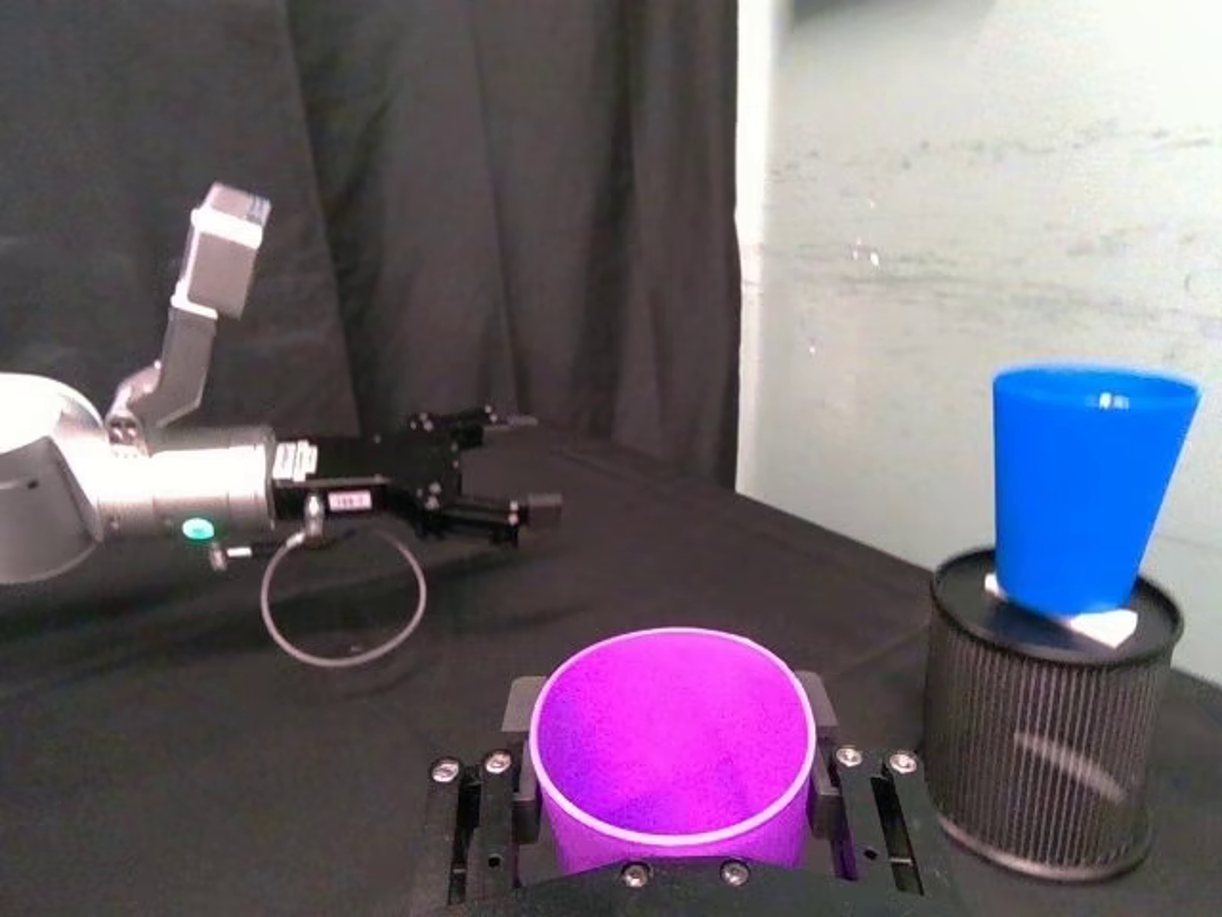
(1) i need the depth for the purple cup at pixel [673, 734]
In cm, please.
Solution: 16.4 centimetres
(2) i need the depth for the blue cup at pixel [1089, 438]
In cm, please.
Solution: 24.2 centimetres
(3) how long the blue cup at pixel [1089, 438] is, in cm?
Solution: 9.4 centimetres
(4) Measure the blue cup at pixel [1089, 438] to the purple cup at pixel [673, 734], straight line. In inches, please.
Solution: 6.9 inches
